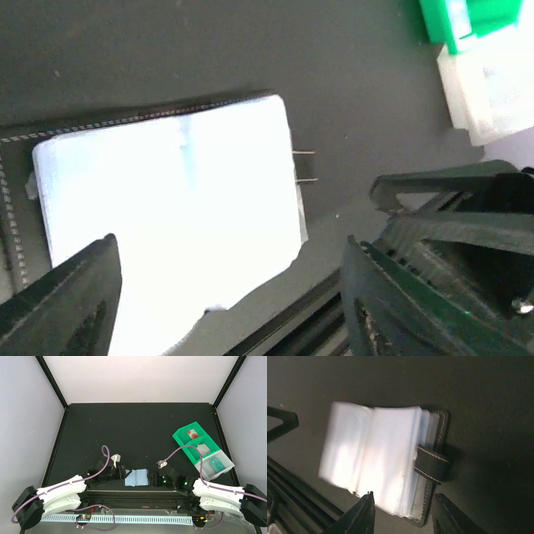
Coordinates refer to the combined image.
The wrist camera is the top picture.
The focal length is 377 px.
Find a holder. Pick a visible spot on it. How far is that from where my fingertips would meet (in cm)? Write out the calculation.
Where the fingertips would meet: pixel (231, 259), depth: about 9.6 cm
Holder: pixel (162, 184), depth: about 16.2 cm
Ahead = object depth - fingertip depth = 16.2 - 9.6 = 6.6 cm
Right of the fingertips: about -3.0 cm
Down from the fingertips: about -0.9 cm
Distance = sqrt(ahead^2 + right^2 + down^2) = sqrt(6.6^2 + (-3.0)^2 + (-0.9)^2) = 7.3 cm
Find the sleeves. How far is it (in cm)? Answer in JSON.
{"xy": [208, 146], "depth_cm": 18.1}
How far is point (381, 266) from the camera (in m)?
0.076
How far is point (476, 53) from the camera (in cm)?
39.2
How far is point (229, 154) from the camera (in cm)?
18.9
